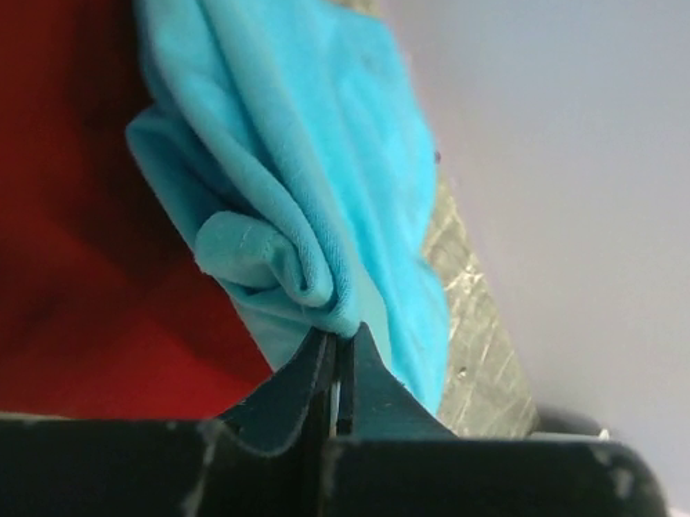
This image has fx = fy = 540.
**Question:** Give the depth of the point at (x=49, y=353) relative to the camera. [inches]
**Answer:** 7.9

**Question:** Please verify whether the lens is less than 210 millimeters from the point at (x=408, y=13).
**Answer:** No

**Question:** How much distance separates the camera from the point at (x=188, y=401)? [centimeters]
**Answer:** 24.5

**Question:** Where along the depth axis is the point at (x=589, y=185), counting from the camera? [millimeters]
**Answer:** 387

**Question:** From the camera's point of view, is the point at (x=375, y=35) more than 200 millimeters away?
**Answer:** Yes

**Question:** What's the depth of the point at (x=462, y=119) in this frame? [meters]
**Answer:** 0.393

